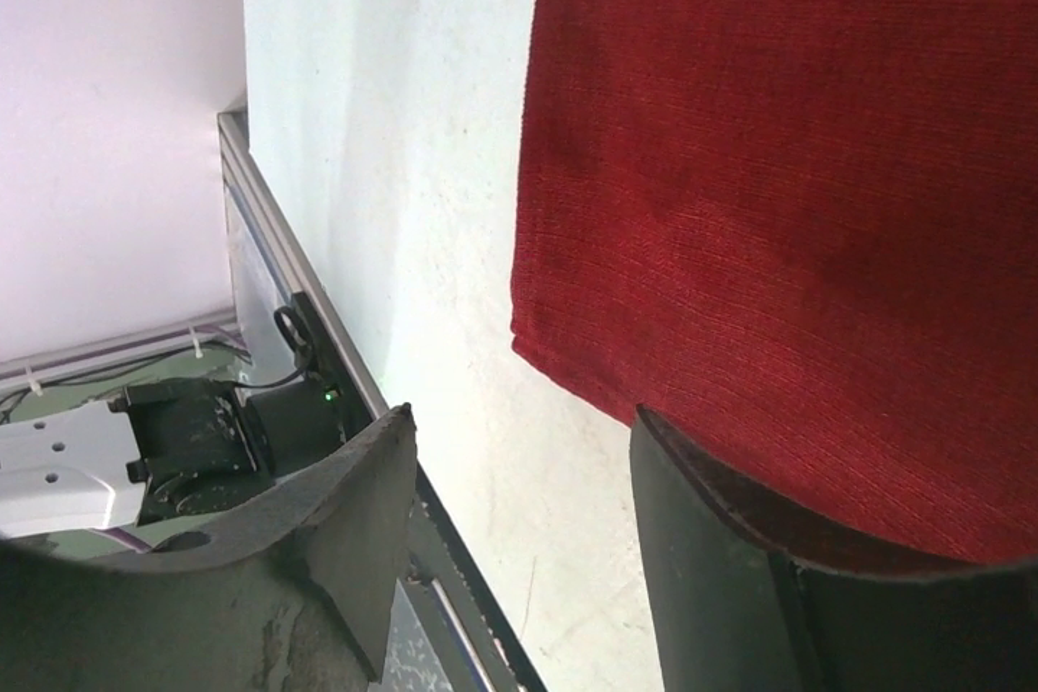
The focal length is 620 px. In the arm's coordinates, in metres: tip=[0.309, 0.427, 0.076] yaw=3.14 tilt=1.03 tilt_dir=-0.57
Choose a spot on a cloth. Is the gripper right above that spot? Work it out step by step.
Cloth: at (826, 241)
Where the gripper would land: (677, 360)
Offset right in the image ~ 0.036 m
Offset up in the image ~ 0.042 m
Image right, in the arm's axes = (cos(yaw), sin(yaw)) = (cos(3.14), sin(3.14)) = (-1.000, 0.002)
Image up, in the arm's axes = (-sin(yaw), cos(yaw)) = (-0.002, -1.000)
Move = offset right * image right + offset up * image up = 0.036 * (-1.000, 0.002) + 0.042 * (-0.002, -1.000) = (-0.036, -0.042) m
New position = tip + move = (0.309, 0.427) + (-0.036, -0.042) = (0.273, 0.385) m
Distance to move = sqrt((-0.036)**2 + (-0.042)**2) = 0.055 m
Lined up (within 0.02 m)? 0.055 >= 0.02, so no
